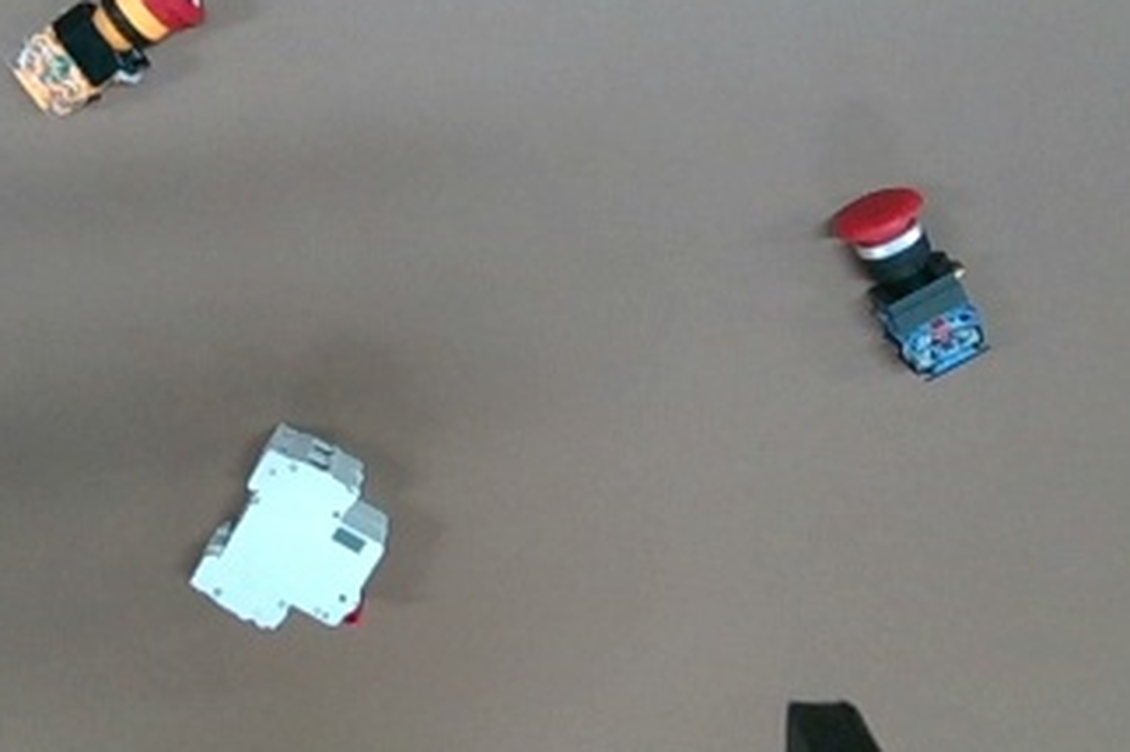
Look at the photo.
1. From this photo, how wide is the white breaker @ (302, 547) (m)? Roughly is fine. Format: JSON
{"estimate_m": 0.06}
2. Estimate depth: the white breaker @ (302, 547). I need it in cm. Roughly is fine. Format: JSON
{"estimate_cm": 59}
